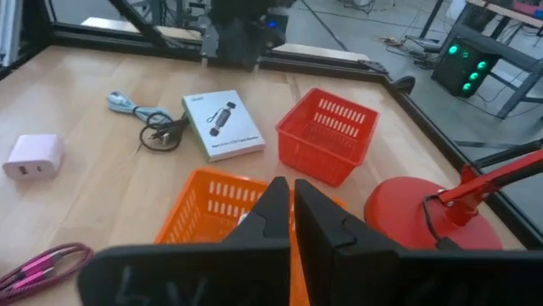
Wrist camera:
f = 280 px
Operator: What's the range from the camera to the surface at (327, 70)? (Unit: m) Just the number.
Robot: 0.649
Operator: What's the range from the camera to the surface at (41, 102)? (Unit: m) Just the number.
Robot: 0.399
Operator: What's the range from the camera to the surface at (361, 209)? (Unit: m) Just the number.
Robot: 0.352
Operator: What's the range from the camera to the surface at (181, 212)? (Unit: m) Just the number.
Robot: 0.245
Operator: What's the range from the camera to the surface at (197, 149)? (Unit: m) Just the number.
Robot: 0.382
Operator: What's the range from the camera to the surface at (366, 21)? (Unit: m) Just the number.
Robot: 4.702
